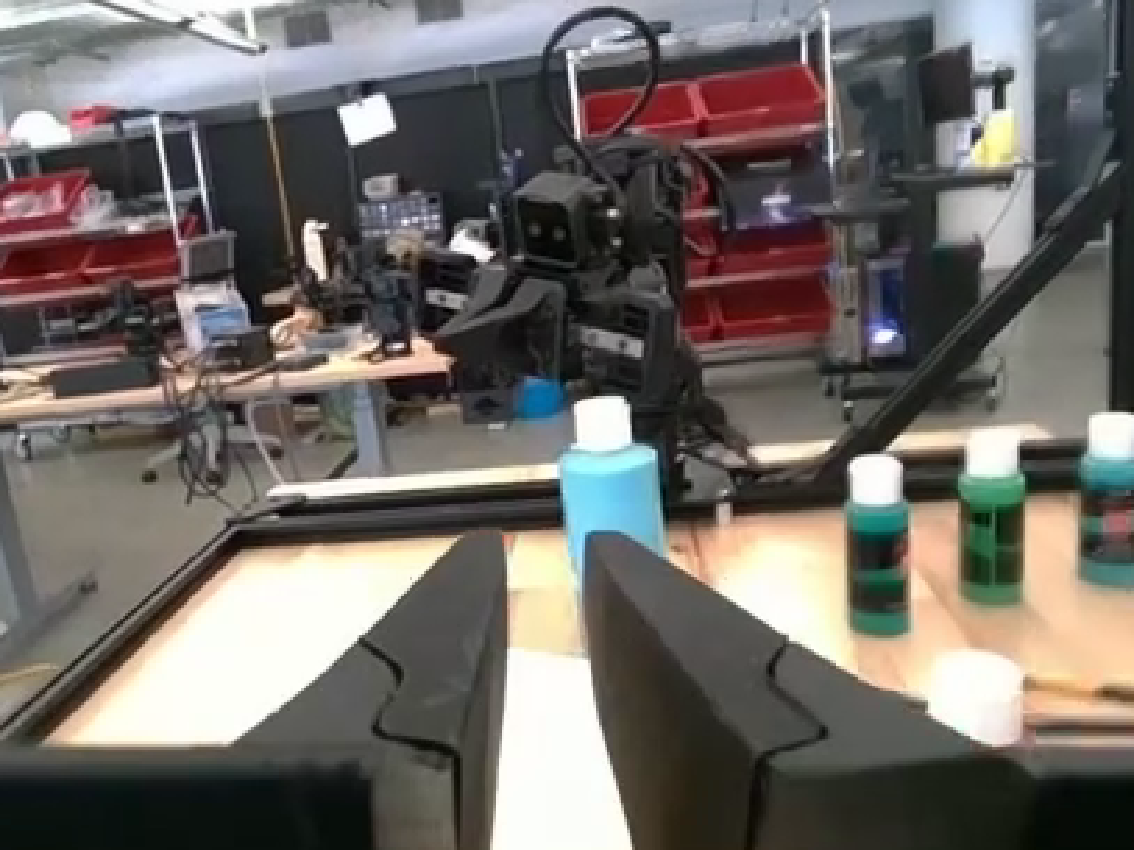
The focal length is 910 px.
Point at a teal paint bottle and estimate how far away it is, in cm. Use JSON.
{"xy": [1115, 466], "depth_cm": 51.6}
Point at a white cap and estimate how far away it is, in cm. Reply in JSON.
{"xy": [998, 678], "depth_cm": 36.0}
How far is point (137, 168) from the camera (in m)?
4.788
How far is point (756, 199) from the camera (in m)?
4.091
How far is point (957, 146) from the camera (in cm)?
356.4
